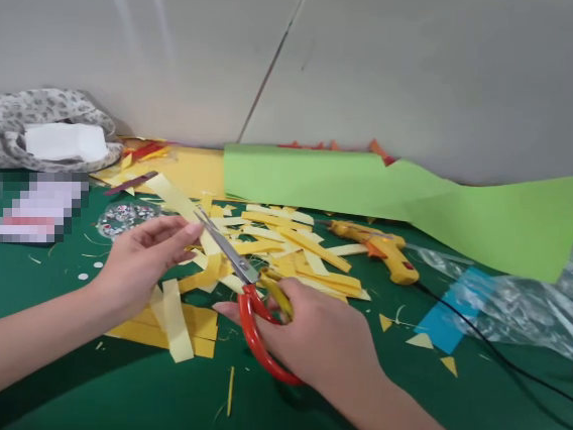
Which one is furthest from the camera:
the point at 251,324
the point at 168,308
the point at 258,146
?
the point at 258,146

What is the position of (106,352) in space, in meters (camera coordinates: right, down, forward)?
(-0.149, 0.157, 0.242)

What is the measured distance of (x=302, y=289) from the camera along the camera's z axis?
0.931 feet

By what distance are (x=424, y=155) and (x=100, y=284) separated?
722 mm

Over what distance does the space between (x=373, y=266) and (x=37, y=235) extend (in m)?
0.420

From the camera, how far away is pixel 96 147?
437 mm

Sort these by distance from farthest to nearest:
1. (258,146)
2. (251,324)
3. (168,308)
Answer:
(258,146)
(168,308)
(251,324)

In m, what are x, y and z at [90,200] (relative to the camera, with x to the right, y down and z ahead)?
(-0.262, -0.026, 0.378)

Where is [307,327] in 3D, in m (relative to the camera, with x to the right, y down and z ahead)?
(0.013, 0.112, 0.260)

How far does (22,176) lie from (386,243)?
54.1 centimetres

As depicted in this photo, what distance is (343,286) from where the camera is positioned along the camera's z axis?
1.356 ft

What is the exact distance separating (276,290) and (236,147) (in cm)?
43.7

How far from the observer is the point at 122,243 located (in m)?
0.250

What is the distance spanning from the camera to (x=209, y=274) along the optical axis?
0.343 m

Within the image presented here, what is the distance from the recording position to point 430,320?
1.423 feet

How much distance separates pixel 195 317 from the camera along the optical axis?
11.81 inches

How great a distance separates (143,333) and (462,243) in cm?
50.6

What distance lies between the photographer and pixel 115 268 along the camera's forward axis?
0.227 metres

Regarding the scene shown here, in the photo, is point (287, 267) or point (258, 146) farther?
point (258, 146)

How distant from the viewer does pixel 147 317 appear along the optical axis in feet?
0.922

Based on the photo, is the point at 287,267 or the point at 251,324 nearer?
the point at 251,324

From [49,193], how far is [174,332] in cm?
27.3
